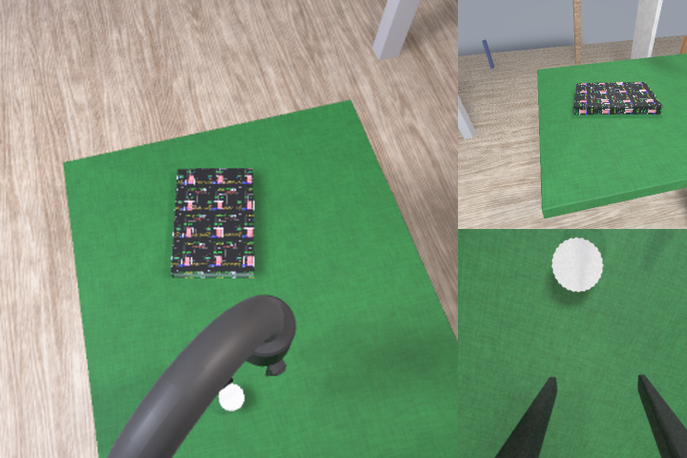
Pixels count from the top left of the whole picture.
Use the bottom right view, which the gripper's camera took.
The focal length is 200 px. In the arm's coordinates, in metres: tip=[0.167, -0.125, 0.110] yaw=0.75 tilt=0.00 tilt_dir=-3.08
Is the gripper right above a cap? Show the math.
Cap: at (577, 264)
Where the gripper would land: (596, 329)
Offset right in the image ≈ -0.014 m
Offset up in the image ≈ 0.065 m
Image right, in the arm's axes = (cos(yaw), sin(yaw)) = (cos(0.75), sin(0.75)) = (0.732, 0.682)
Image up, in the arm's axes = (-sin(yaw), cos(yaw)) = (-0.682, 0.732)
Move = offset right * image right + offset up * image up = -0.014 * (0.732, 0.682) + 0.065 * (-0.682, 0.732) = (-0.055, 0.038) m
Goal = tip + move = (0.167, -0.125) + (-0.055, 0.038) = (0.112, -0.087) m
Distance to move = sqrt((-0.055)^2 + 0.038^2) = 0.067 m
Lined up (within 0.02 m)? 0.067 >= 0.02, so no
